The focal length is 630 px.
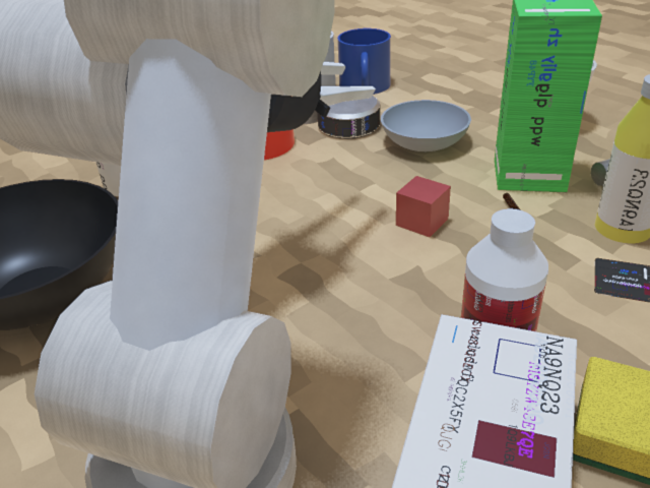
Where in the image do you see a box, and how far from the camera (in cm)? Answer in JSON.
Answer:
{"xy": [544, 93], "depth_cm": 64.3}

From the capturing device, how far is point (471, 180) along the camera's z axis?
2.421ft

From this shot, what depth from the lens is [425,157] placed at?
0.789 metres

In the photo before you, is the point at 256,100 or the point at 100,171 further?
the point at 100,171

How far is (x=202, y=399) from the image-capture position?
1.064 feet

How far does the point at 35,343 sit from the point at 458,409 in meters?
0.373

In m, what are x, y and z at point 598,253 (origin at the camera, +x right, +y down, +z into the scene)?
(0.265, 0.009, 0.615)

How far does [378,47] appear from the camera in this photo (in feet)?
2.998

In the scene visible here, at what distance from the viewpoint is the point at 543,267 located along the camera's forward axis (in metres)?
0.461

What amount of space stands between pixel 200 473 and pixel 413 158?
1.767ft

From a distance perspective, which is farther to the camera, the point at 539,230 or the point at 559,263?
the point at 539,230

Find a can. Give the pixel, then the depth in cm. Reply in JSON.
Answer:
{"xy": [351, 119], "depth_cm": 81.9}

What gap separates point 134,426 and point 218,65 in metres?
0.194

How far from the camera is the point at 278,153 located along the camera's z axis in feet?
2.651

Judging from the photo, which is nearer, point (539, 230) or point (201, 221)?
point (201, 221)

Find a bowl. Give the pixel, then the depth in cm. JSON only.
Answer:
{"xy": [426, 124], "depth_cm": 84.5}

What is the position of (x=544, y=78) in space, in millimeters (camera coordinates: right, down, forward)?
(220, -165, 635)

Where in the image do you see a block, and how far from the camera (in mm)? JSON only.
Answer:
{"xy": [423, 205], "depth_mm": 635}

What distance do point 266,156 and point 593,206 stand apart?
0.388 meters

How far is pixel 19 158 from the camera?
84.6cm

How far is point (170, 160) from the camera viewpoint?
32.8 cm
